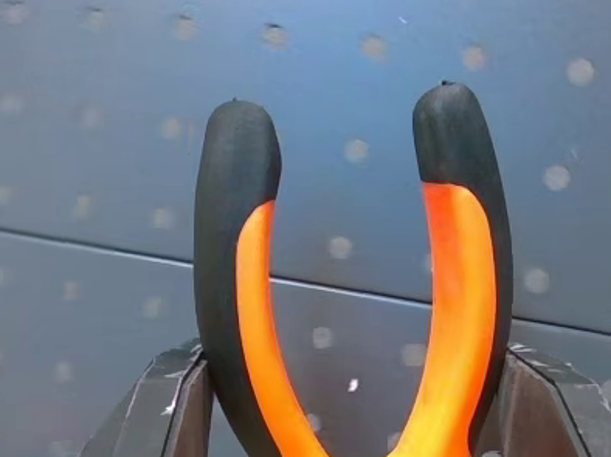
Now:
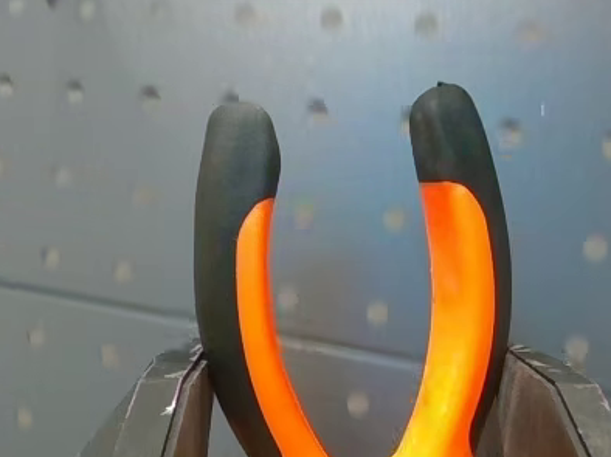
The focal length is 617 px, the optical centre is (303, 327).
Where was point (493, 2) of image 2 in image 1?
out of view
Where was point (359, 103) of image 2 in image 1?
[225, 36]
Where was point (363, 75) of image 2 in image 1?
[229, 6]
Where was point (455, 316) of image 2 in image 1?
moved
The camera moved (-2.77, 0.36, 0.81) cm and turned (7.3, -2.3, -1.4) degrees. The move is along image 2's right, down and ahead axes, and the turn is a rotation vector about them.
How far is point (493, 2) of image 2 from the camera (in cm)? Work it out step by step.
In image 1: out of view, so can't triangulate
Depth by eye ≈ 15.9 cm
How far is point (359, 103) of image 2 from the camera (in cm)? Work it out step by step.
In image 1: (225, 36)
Lens distortion: small
With the camera's turn undone = (225, 36) rotated by (-7.3, 2.3, 1.4) degrees = (259, 127)
Shift in x = 259 - 359 = -100 px
Pixels from centre = 259 - 303 = -44 px
Depth = (focal length * move right - pixels from centre * move ahead) / shift = (617 * (-2.77) - (-44) * 0.81) / (-100) = (-1709.09 - (-35.64)) / (-100) = -1673.45 / (-100) = 16.7 cm
